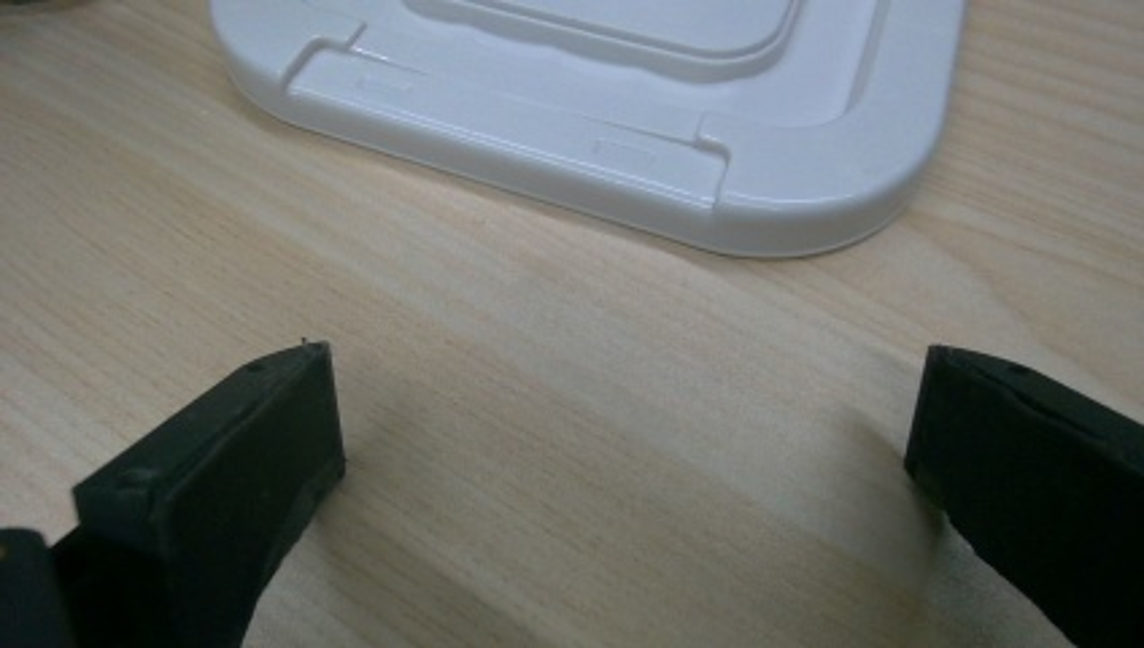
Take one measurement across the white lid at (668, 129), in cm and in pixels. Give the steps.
True span ≈ 12.9 cm
Edges: (314, 129), (940, 129)
Span in the image = 940 − 314 = 626 px
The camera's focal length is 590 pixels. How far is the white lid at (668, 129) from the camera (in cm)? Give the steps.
Distance = focal length × true span ÷ span in the image = 590 × 12.9 ÷ 626 = 12.2 cm
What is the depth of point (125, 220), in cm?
12.0
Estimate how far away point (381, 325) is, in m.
0.109
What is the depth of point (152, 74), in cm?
14.0
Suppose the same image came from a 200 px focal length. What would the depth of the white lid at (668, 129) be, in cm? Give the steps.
Distance = focal length × true span ÷ span in the image = 200 × 12.9 ÷ 626 = 4.1 cm
